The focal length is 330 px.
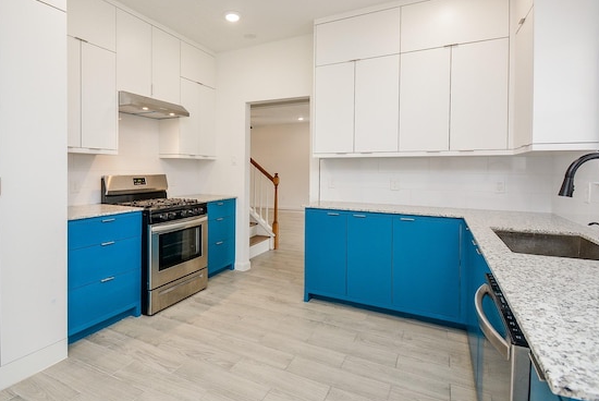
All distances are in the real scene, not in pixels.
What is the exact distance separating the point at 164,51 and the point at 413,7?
2.53 m

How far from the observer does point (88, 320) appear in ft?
7.93

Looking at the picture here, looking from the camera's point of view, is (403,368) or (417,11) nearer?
(403,368)

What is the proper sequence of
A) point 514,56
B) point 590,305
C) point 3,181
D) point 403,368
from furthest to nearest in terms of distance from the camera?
point 514,56, point 403,368, point 3,181, point 590,305

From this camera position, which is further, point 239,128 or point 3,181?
point 239,128

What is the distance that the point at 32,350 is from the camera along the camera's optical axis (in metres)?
1.99

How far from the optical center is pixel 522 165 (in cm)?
294

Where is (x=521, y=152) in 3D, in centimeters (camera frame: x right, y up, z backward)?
(164, 37, -251)

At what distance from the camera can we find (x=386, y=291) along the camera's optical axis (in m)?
2.95

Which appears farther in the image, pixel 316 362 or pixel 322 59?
pixel 322 59

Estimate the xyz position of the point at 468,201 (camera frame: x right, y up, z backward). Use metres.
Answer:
(1.56, 0.00, -3.12)

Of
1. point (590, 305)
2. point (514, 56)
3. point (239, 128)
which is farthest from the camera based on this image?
point (239, 128)

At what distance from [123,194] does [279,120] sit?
588 centimetres

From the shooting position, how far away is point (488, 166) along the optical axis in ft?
10.00

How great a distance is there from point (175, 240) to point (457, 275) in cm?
248

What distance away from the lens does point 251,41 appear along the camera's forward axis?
386 centimetres

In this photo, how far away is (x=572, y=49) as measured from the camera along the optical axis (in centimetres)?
208

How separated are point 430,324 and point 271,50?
3373 mm

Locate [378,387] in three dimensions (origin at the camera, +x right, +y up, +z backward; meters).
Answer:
(0.46, -1.11, -2.02)

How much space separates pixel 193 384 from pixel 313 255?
158 cm

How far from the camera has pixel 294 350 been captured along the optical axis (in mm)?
2394

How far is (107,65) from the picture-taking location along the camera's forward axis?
2784 mm

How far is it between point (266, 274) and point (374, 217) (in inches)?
68.1
